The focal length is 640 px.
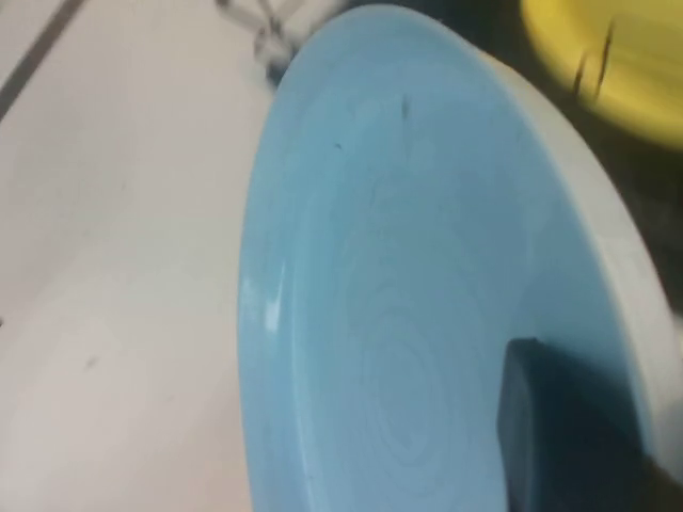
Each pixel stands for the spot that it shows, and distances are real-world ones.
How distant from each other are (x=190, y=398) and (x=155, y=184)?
0.182 m

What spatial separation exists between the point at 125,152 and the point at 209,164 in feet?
0.286

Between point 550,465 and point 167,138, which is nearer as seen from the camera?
point 550,465

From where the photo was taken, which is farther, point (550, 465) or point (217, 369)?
point (217, 369)

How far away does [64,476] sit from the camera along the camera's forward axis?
1.553 ft

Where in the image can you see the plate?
(384, 267)

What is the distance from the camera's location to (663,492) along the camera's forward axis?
0.067 meters

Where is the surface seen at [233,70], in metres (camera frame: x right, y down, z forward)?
(-0.083, -0.160, 0.536)

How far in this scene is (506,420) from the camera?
11.4 cm

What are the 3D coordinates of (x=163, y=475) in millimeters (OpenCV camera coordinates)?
(-116, 146, 445)

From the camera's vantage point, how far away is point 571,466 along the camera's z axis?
0.073 metres

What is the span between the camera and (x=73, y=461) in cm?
47.5

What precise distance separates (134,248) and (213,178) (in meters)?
0.085

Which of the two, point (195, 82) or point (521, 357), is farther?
point (195, 82)

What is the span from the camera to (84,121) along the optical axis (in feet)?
1.908

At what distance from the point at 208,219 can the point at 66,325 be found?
5.67 inches

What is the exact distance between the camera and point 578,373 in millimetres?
104

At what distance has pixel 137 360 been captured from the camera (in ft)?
1.585
